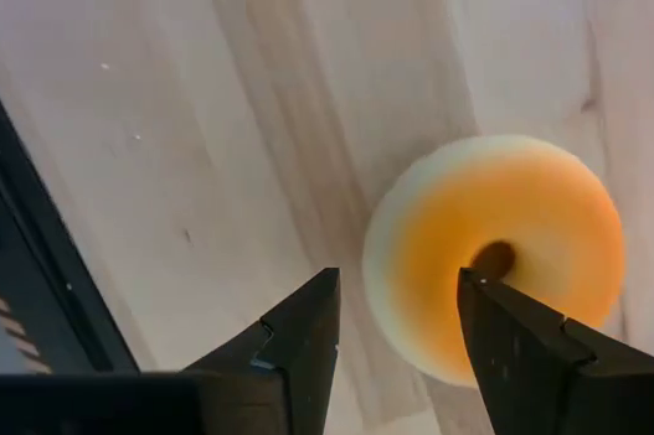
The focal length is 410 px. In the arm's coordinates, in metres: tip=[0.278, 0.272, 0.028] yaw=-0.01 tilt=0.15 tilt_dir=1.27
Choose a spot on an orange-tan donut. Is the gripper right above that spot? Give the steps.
Orange-tan donut: pixel (499, 190)
Going straight down, the gripper lands at: (403, 273)
Gap right in the image ≈ 0.028 m
Gap up in the image ≈ 0.024 m
Image right, in the arm's axes = (cos(yaw), sin(yaw)) = (cos(-0.01), sin(-0.01)) = (1.000, -0.010)
Image up, in the arm's axes = (-sin(yaw), cos(yaw)) = (0.010, 1.000)
Move = gap right * image right + gap up * image up = 0.028 * (1.000, -0.010) + 0.024 * (0.010, 1.000) = (0.028, 0.024) m
New position = tip + move = (0.278, 0.272) + (0.028, 0.024) = (0.306, 0.296) m
Length of the move = sqrt(0.028^2 + 0.024^2) = 0.037 m
Lined up (within 0.02 m)? 0.037 >= 0.02, so no
